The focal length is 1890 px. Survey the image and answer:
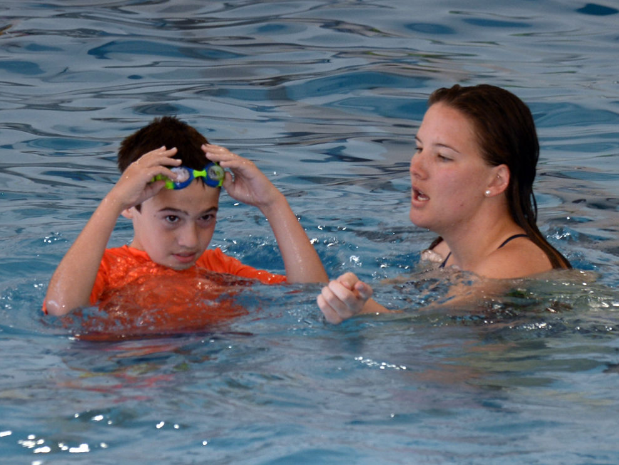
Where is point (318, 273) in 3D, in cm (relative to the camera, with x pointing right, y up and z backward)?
(4, -18, -852)

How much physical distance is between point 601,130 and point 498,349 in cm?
944

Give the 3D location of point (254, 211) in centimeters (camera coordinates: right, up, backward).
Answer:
(-37, 14, -1271)

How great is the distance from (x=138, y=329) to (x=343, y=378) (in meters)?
1.34

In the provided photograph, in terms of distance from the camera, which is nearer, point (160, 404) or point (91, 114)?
point (160, 404)

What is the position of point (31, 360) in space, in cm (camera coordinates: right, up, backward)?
(-102, -47, -694)

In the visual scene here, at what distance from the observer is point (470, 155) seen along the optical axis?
829 cm

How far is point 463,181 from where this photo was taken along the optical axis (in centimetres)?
831

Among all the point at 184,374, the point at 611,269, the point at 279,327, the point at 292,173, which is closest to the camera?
the point at 184,374

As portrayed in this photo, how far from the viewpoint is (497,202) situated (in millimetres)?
8559

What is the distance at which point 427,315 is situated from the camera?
25.6 ft

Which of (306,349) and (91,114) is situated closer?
(306,349)

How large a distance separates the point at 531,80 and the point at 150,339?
11.5 meters

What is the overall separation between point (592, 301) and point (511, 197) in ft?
2.25

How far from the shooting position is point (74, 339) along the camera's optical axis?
7345 mm

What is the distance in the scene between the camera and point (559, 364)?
6.81 meters

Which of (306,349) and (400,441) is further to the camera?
(306,349)

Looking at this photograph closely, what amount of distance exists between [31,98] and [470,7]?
7790mm

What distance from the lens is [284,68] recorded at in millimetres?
19365

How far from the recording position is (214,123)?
16154 millimetres

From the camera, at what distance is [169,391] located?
613cm

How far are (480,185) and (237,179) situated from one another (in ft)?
3.56

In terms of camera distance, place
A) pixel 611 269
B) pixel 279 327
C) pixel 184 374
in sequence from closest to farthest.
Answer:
1. pixel 184 374
2. pixel 279 327
3. pixel 611 269
